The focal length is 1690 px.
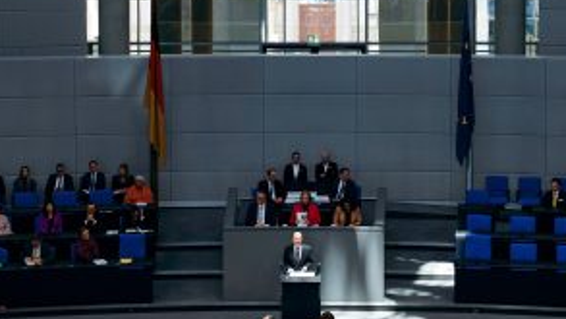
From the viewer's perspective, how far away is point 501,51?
2706 cm

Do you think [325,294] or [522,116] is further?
[522,116]

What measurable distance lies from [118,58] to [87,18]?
1.98m

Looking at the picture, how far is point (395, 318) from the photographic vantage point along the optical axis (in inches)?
832

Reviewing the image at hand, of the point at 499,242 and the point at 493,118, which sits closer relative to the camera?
the point at 499,242

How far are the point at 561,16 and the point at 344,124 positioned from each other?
4035mm

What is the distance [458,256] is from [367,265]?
127cm

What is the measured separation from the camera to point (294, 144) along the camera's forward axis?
87.2 ft

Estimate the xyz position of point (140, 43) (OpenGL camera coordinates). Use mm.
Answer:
(-2398, 1944, -28342)

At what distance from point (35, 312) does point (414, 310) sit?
4766 millimetres

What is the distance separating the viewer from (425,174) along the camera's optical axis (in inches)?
1049

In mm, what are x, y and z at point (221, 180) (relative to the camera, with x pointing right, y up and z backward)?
(-969, -332, -26575)

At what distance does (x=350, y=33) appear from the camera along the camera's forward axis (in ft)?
92.9

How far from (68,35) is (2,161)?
8.61ft

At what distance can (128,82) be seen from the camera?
26229 mm

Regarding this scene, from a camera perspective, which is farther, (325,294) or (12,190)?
(12,190)

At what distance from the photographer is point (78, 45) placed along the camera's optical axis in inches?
1079

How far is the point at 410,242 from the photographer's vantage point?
24.1 meters

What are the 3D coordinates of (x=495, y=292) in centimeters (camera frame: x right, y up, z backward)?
(270, -170, -2154)

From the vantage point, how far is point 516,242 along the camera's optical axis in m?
21.8

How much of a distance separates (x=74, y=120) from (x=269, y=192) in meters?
4.11
